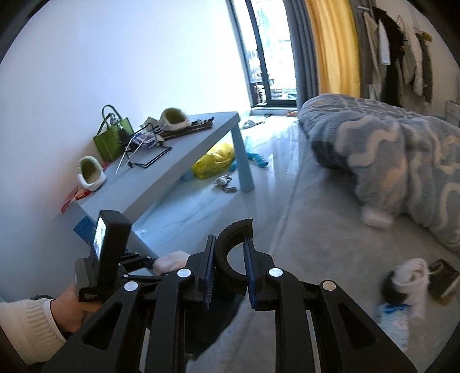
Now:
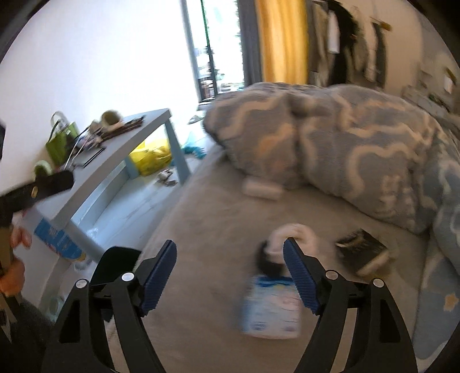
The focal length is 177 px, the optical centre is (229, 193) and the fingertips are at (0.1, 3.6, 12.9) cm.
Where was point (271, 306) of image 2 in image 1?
[394, 329]
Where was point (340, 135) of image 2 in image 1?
[435, 171]
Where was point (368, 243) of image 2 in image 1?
[447, 270]
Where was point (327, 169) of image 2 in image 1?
[427, 204]
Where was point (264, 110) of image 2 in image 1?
[391, 142]
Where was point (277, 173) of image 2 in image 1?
[391, 204]
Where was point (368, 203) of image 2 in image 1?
[446, 235]
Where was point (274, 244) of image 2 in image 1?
[405, 277]
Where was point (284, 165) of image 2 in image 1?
[398, 197]
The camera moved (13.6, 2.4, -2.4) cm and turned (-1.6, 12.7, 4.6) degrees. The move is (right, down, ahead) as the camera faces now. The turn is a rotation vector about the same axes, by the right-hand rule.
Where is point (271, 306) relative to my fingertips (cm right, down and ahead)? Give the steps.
Match in image 1: (394, 329)
Lens distortion: too large to triangulate
Estimated depth ≈ 14.8 cm
Right of the camera ≈ 4.2 cm
Down from the camera ≈ 11.4 cm
Offset = (right, down, depth) − fingertips = (4.2, 11.4, 14.8) − (0.1, 3.6, 12.9) = (4.1, 7.8, 1.9) cm
Between the fingers? no
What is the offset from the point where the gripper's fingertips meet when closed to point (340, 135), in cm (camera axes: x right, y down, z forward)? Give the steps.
Match in image 1: (435, 171)
Lens distortion: too large to triangulate
Estimated depth ≈ 23.4 cm
Right of the camera ≈ 18.0 cm
Down from the camera ≈ -9.4 cm
Offset = (right, down, depth) − fingertips = (18.0, -9.4, 23.4) − (0.1, 3.6, 12.9) = (17.9, -13.0, 10.5) cm
Between the fingers? no
